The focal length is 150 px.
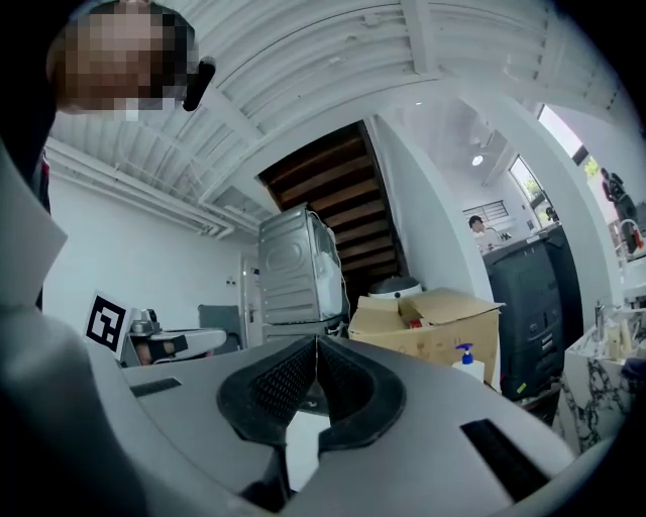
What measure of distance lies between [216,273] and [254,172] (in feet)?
5.268

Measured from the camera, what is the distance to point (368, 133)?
126.2cm

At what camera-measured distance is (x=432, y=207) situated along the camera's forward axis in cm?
78.7

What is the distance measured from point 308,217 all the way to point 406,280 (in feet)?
3.397

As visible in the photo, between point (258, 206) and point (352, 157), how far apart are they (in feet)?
5.292

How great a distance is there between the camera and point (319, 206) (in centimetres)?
180.6

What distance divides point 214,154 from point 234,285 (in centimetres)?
190.6

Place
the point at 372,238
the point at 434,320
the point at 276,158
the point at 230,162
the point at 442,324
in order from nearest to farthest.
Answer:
the point at 442,324
the point at 434,320
the point at 276,158
the point at 230,162
the point at 372,238

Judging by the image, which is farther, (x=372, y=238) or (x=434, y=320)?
(x=372, y=238)

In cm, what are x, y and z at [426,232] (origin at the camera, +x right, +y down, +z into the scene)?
(78.8, -19.4, 102.1)

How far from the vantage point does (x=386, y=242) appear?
203.7 cm

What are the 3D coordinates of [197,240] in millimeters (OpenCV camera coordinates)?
(-1871, -260, 1891)

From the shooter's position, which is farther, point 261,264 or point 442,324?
point 261,264

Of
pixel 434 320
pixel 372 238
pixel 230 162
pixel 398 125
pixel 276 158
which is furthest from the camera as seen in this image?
pixel 372 238

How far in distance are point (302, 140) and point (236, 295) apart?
234.5 centimetres

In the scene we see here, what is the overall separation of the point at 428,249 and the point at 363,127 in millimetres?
1288

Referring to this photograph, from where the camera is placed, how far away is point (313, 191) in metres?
1.688

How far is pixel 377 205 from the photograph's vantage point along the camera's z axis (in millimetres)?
1734

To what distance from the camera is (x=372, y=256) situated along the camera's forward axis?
228.7 cm

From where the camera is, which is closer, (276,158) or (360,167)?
(276,158)

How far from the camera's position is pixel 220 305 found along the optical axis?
1.817 m

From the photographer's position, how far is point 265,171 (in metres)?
1.611

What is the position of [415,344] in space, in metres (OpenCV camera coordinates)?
(0.296, 0.277, 0.405)
